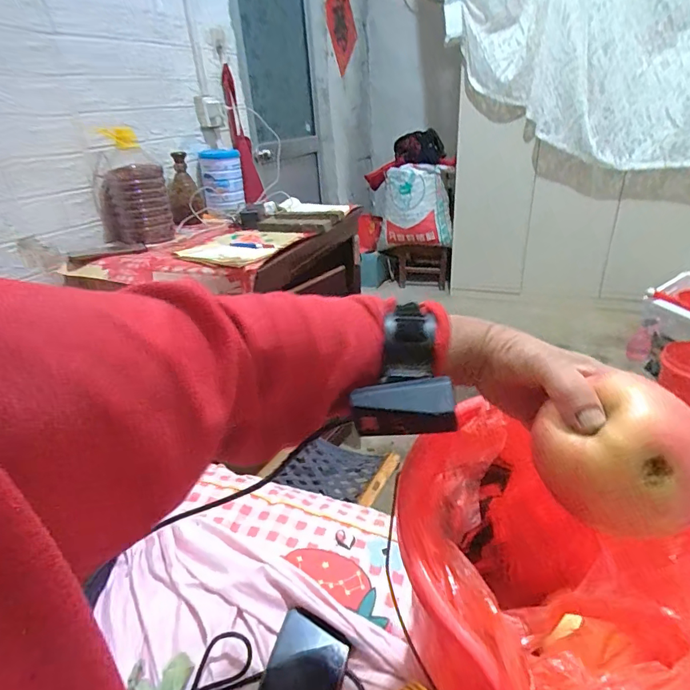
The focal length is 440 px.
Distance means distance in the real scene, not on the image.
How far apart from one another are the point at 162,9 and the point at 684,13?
216.1cm

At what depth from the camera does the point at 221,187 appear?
1424 millimetres

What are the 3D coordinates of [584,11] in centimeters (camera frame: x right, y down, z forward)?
(108.0, -150.5, 198.8)

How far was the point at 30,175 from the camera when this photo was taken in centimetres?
107.7

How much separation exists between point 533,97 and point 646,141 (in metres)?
0.552

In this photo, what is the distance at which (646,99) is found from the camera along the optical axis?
199.7 cm

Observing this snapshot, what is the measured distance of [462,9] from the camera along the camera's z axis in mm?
2062

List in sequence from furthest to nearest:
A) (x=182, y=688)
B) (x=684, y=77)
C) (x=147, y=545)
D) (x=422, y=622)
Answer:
(x=684, y=77), (x=147, y=545), (x=422, y=622), (x=182, y=688)

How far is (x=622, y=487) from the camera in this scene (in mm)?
248

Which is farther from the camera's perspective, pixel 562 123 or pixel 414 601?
pixel 562 123

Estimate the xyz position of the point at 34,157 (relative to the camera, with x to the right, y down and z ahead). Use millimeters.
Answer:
(-753, -454, 1069)

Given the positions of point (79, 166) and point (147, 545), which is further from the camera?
point (79, 166)

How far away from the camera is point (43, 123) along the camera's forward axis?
3.411ft

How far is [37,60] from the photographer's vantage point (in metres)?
1.314

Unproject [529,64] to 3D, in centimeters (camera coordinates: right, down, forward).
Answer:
(85.0, -129.5, 203.4)

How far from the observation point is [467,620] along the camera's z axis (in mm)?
266

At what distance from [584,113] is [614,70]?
208mm

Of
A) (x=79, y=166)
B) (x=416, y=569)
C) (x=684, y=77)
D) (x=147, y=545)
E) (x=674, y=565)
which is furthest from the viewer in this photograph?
(x=684, y=77)

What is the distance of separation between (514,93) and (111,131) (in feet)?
5.999

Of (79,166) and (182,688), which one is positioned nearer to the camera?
(182,688)

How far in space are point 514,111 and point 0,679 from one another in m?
2.512

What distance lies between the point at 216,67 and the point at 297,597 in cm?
132.5

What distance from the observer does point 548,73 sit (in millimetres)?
2045
